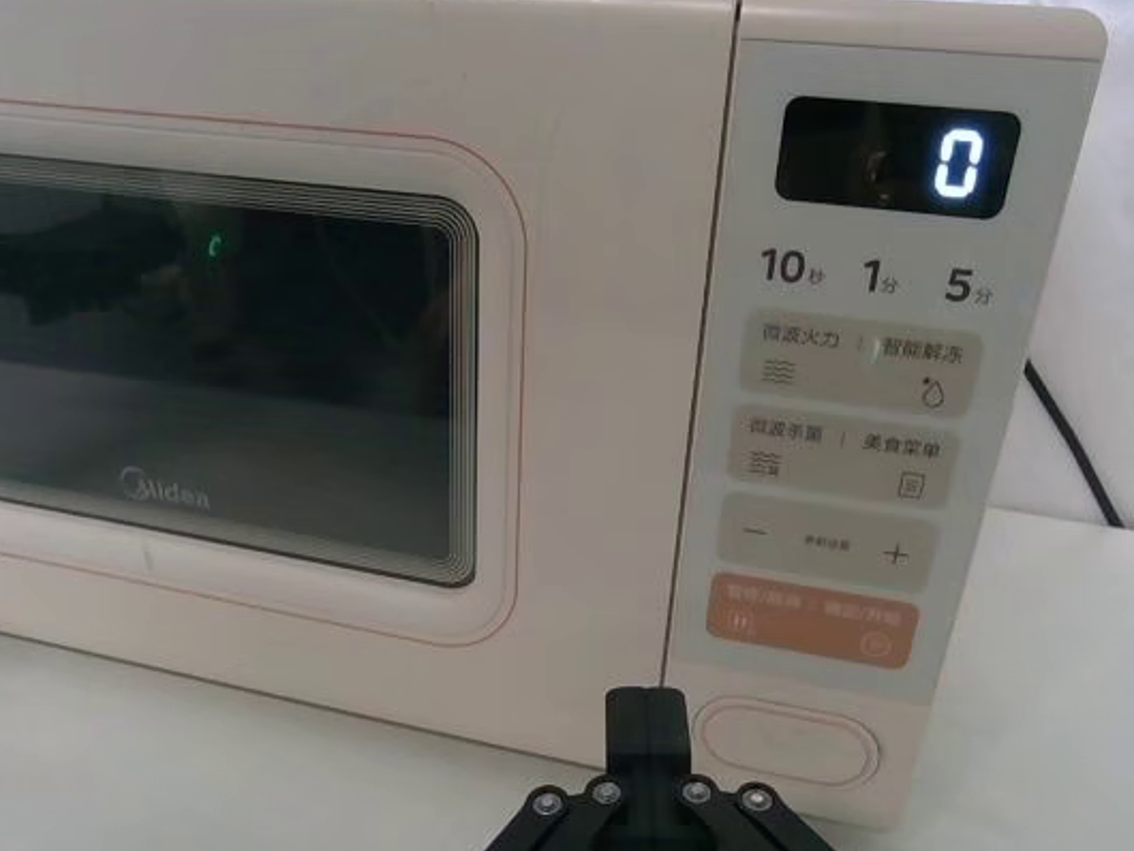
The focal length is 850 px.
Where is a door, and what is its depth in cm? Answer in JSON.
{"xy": [242, 330], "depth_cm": 25.3}
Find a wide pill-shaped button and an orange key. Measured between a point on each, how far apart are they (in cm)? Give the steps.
Wide pill-shaped button: pixel (786, 743), depth: about 25.7 cm
Orange key: pixel (818, 619), depth: about 23.9 cm
Difference across the image: about 4.3 cm
Depth difference = 25.7 - 23.9 = 1.8 cm
Distance = sqrt(difference across the image^2 + depth difference^2) = sqrt(4.3^2 + 1.8^2) = 4.7 cm
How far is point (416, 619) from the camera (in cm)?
27.7
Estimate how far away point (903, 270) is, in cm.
20.0
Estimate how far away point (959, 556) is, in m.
0.223
